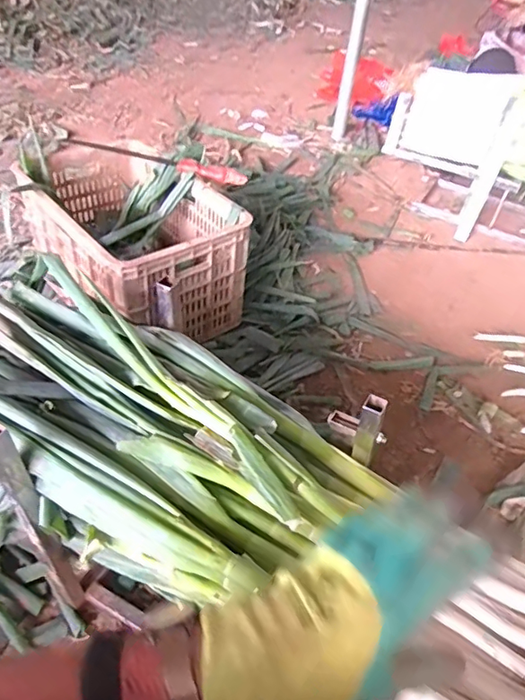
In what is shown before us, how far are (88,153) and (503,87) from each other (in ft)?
4.190

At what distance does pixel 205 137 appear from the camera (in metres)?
2.339

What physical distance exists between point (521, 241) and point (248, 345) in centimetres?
118.1

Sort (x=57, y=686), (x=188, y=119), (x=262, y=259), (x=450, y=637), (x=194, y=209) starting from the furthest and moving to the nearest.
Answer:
(x=188, y=119) > (x=262, y=259) > (x=194, y=209) > (x=450, y=637) > (x=57, y=686)

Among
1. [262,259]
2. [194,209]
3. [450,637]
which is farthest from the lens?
[262,259]

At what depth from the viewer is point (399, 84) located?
6.176ft

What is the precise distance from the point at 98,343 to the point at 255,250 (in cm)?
84.2

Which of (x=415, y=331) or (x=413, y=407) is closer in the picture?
(x=413, y=407)

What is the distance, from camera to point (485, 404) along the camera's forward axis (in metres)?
1.270

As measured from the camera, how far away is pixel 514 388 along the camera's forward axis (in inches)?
51.18

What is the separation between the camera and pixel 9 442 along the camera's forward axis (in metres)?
0.568

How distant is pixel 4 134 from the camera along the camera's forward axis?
2267 millimetres

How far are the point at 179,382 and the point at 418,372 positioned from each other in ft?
2.732

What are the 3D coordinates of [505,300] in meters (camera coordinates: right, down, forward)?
(0.751, -0.153, 1.617)

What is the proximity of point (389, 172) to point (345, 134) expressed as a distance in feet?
1.372

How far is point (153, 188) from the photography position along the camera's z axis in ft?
4.559

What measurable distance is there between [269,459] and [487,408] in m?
0.826

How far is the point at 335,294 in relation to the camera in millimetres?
1524

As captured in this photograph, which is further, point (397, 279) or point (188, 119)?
point (188, 119)

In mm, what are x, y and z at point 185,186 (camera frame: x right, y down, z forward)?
(-199, -423, 1372)

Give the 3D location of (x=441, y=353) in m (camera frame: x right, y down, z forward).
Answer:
(0.482, 0.009, 1.407)

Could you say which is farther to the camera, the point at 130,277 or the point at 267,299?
the point at 267,299

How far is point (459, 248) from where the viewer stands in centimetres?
180.9
